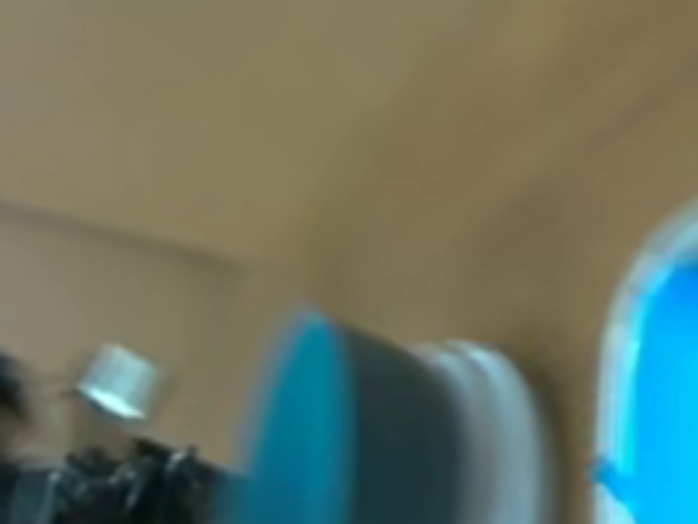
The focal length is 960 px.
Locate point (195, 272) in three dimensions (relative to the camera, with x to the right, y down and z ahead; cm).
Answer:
(-17.9, 0.9, 125.5)

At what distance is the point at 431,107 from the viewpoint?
63.1 centimetres

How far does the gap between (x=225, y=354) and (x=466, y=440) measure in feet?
1.97

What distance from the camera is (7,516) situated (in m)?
0.62

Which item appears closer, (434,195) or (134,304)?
(434,195)

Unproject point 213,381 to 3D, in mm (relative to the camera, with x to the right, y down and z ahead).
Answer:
(-126, 115, 1022)

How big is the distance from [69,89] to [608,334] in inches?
24.80

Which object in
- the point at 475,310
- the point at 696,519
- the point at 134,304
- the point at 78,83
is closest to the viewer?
the point at 696,519

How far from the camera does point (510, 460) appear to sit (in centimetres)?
41.0

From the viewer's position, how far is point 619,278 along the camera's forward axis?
379 millimetres

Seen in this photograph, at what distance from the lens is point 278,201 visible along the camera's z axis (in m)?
0.95

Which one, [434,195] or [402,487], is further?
[434,195]

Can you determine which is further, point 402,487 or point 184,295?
point 184,295

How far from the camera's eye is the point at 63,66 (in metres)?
0.84

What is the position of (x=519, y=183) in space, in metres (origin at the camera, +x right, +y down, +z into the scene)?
(0.087, -0.040, 0.483)

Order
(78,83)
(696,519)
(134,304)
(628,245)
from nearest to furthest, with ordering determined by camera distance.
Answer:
(696,519)
(628,245)
(78,83)
(134,304)

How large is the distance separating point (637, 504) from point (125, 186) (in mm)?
923

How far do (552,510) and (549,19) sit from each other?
25.3cm

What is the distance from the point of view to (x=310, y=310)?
0.77 m

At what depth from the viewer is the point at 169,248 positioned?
3.955 ft

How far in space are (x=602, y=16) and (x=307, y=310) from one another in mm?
402

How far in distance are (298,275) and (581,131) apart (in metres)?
0.42

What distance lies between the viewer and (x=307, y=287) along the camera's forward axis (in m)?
0.80
